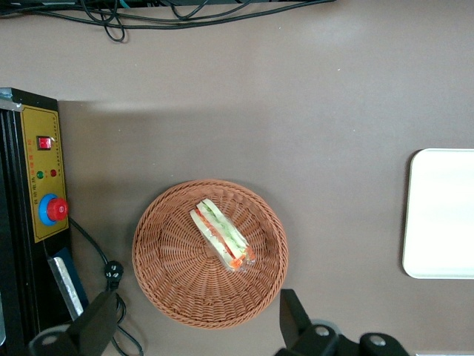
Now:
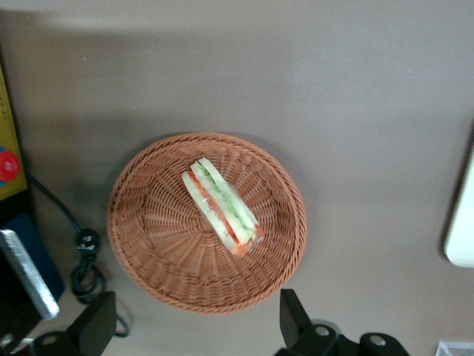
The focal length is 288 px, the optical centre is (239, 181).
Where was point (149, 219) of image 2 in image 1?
[164, 250]
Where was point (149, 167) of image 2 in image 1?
[165, 207]
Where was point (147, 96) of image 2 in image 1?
[164, 154]
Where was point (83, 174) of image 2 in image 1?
[112, 216]
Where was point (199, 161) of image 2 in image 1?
[203, 201]
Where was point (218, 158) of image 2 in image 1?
[218, 198]
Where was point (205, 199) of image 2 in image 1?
[208, 229]
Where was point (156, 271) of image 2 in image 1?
[169, 293]
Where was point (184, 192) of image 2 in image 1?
[192, 226]
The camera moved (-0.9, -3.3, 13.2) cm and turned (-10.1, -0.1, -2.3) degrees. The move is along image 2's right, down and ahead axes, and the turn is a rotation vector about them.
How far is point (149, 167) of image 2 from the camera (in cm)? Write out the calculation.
Match in image 1: (165, 207)
Lens distortion: small
Without the rotation = (165, 207) rotated by (10.1, 0.1, 2.3) degrees = (166, 153)
Disparity in x = 166 − 149 = 17 px
Pixels from centre = 166 − 239 = -73 px
Depth = (focal length × move right − pixels from centre × move ahead) / disparity = (288 × (-0.9) − (-73) × 13.2) / 17 = (-259.2 − (-963.6)) / 17 = 704.4 / 17 = 41.4 cm
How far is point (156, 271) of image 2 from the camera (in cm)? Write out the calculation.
Match in image 1: (169, 293)
Lens distortion: small
Without the rotation = (169, 293) rotated by (10.1, 0.1, 2.3) degrees = (170, 235)
Disparity in y = 235 − 271 = -36 px
Pixels from centre = 235 − 181 = 54 px
Depth = (focal length × move down − pixels from centre × move ahead) / disparity = (288 × (-3.3) − 54 × 13.2) / (-36) = (-950.4 − 712.8) / (-36) = -1663.2 / (-36) = 46.2 cm
